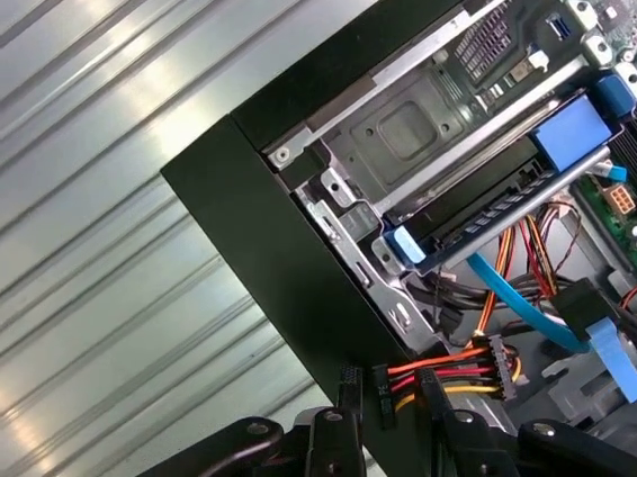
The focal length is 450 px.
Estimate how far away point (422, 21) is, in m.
0.17
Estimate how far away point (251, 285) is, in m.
0.17
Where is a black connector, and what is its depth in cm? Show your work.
Position in the image: (581, 305)
Opposite edges: (565, 320), (604, 297)
Apparent size = √((604 − 565)² + (320 − 297)²) = 45 px
Real size ≈ 1.4 cm
Distance = focal length × real size / apparent size = 450 × 1.4 / 45 = 14.0 cm
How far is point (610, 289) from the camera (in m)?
0.34
